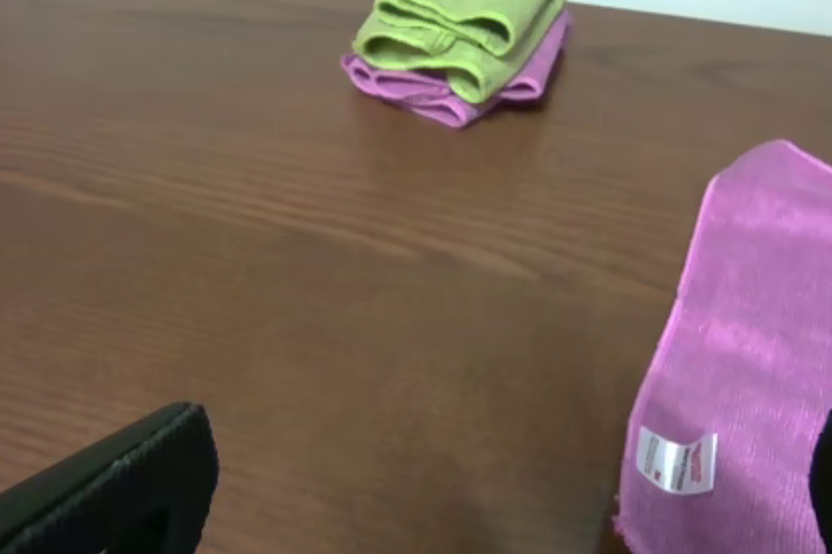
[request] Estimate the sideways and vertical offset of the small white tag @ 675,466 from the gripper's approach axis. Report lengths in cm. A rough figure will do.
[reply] To line the gripper up with the small white tag @ 675,466 in its own frame, it should move 7 cm right and 13 cm down.
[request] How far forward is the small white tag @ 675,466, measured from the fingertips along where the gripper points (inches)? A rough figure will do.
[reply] Along the tool axis, the small white tag @ 675,466 sits beyond the tool tip by 5 in.
